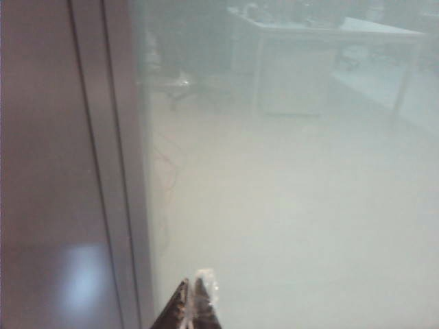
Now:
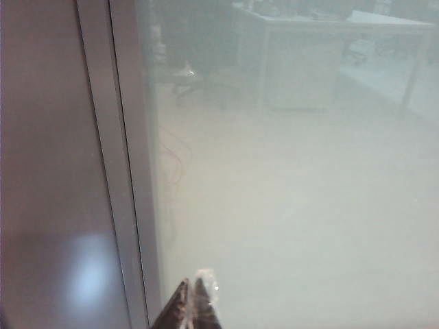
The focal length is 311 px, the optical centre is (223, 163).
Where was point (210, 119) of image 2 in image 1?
[205, 125]
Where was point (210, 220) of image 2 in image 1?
[205, 225]
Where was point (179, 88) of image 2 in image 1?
[174, 95]
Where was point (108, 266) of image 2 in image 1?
[102, 274]
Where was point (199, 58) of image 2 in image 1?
[194, 65]
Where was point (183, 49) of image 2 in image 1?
[178, 55]
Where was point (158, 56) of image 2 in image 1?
[153, 63]
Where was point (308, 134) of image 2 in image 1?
[302, 139]
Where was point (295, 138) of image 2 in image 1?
[289, 144]
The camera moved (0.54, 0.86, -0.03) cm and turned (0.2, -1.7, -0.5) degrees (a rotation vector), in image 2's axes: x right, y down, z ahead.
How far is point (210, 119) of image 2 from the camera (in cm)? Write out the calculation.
In image 1: (205, 125)
Lens distortion: small
With the camera's turn undone = (205, 125) rotated by (-0.2, 1.7, 0.5) degrees = (215, 126)
Disparity in y = 126 - 119 = 7 px, too small to triangulate
Depth by eye: about 36.7 cm
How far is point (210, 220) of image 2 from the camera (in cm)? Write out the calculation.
In image 1: (205, 225)
Lens distortion: small
With the camera's turn undone = (205, 225) rotated by (-0.2, 1.7, 0.5) degrees = (214, 226)
Disparity in y = 226 - 220 = 6 px, too small to triangulate
Depth by eye: about 43.3 cm
